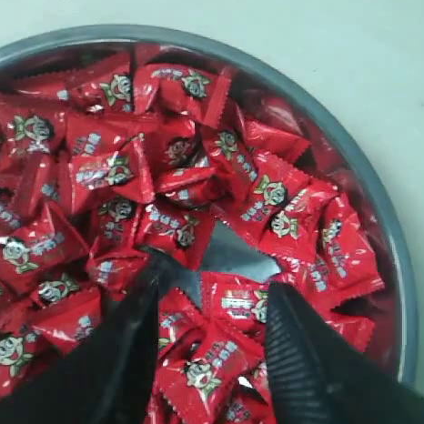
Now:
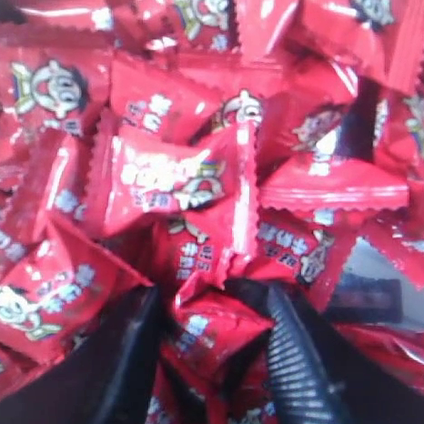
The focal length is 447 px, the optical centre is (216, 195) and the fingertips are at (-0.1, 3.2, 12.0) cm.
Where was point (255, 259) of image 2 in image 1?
[150, 232]
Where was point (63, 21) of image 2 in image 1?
[41, 95]
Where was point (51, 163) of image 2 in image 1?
[33, 168]
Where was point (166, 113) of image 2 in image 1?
[97, 143]
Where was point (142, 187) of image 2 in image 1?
[87, 179]
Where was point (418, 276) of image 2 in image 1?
[248, 237]
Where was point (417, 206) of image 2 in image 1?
[231, 188]
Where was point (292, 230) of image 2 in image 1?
[170, 214]
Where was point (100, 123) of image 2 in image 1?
[60, 148]
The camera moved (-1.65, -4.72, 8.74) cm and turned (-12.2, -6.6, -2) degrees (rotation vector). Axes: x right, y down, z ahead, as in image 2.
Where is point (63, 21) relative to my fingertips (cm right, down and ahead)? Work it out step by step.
Same point in image 1: (41, 95)
Lens distortion: small
With the camera's turn undone = (41, 95) rotated by (12.2, 6.6, 2) degrees = (93, -11)
Parallax in y = -11 − 21 = -32 px
Pixels from centre = -11 − 195 = -206 px
Depth = (focal length × move down − pixels from centre × move ahead) / parallax = (447 × (-4.72) − (-206) × 8.74) / (-32) = (-2109.84 − (-1800.44)) / (-32) = -309.4 / (-32) = 9.7 cm
Right of the camera = (x − centre x) × depth / focal length = (63 − 216) × 9.7 / 447 = -3.3 cm
Down from the camera = (y − centre y) × depth / focal length = (21 − 195) × 9.7 / 447 = -3.8 cm
Offset = (right, down, depth) − fingertips = (-3.3, -3.8, 9.7) − (-0.1, 3.2, 12.0) = (-3.2, -7.0, -2.3) cm
Between the fingers? no
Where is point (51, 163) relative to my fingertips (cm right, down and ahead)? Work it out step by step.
Same point in image 1: (33, 168)
Lens distortion: small
With the camera's turn undone = (33, 168) rotated by (12.2, 6.6, 2) degrees = (88, 67)
Parallax in y = 67 − 163 = -96 px
Pixels from centre = 67 − 195 = -128 px
Depth = (focal length × move down − pixels from centre × move ahead) / parallax = (447 × (-4.72) − (-128) × 8.74) / (-96) = (-2109.84 − (-1118.72)) / (-96) = -991.12 / (-96) = 10.3 cm
Right of the camera = (x − centre x) × depth / focal length = (51 − 216) × 10.3 / 447 = -3.8 cm
Down from the camera = (y − centre y) × depth / focal length = (163 − 195) × 10.3 / 447 = -0.7 cm
Offset = (right, down, depth) − fingertips = (-3.8, -0.7, 10.3) − (-0.1, 3.2, 12.0) = (-3.7, -3.9, -1.7) cm
Between the fingers? no
